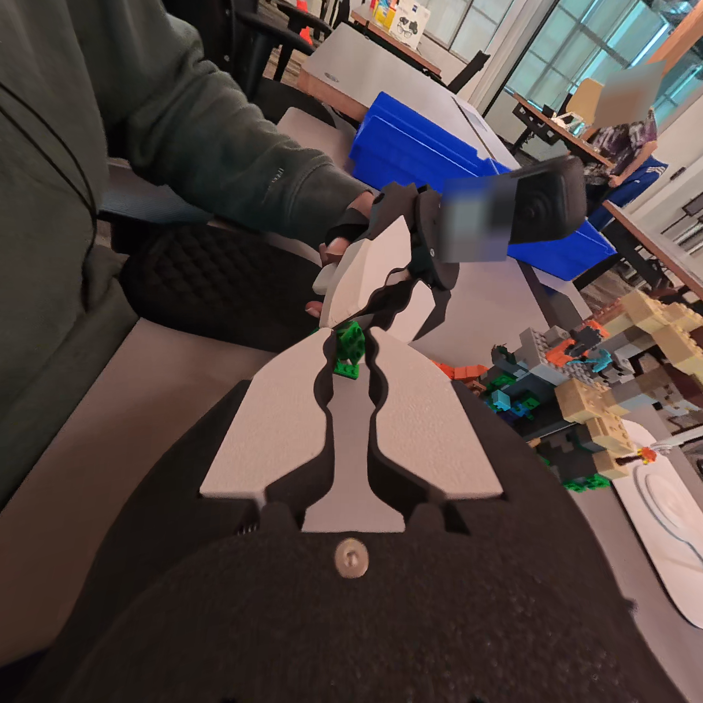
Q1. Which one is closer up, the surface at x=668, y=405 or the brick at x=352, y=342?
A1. the brick at x=352, y=342

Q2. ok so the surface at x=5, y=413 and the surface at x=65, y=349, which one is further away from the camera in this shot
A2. the surface at x=65, y=349

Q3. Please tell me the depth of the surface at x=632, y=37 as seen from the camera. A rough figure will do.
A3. roughly 455 cm

